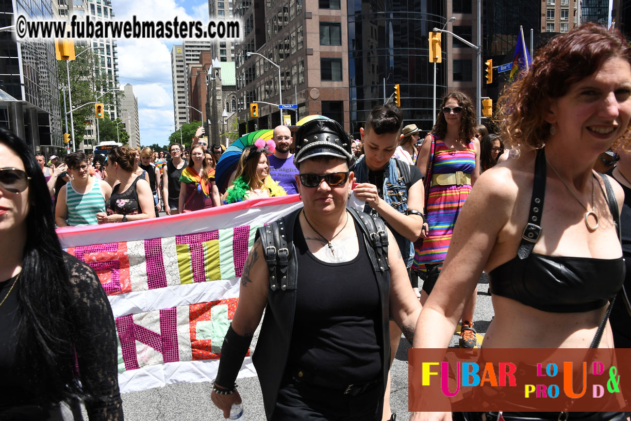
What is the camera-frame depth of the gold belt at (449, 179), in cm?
468.8
